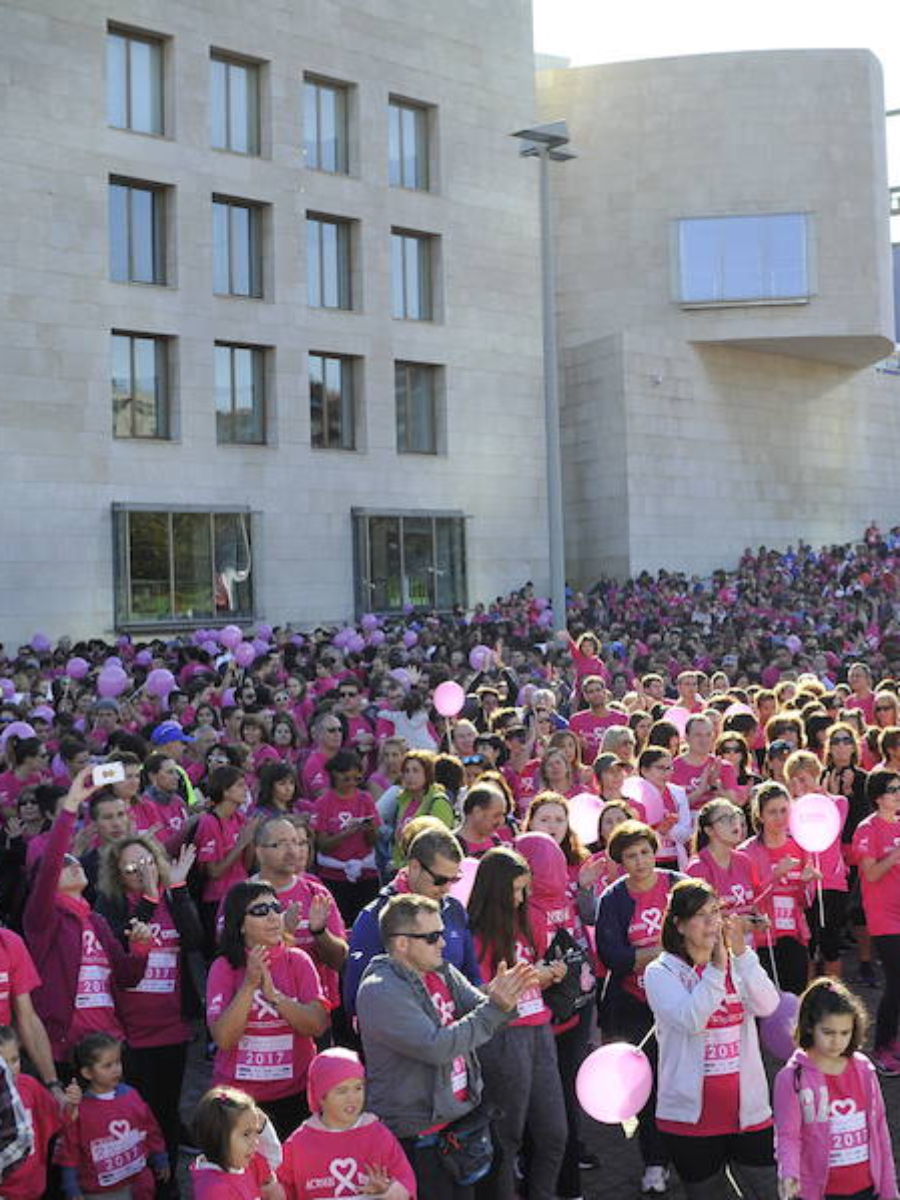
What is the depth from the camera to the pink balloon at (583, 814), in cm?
815.6
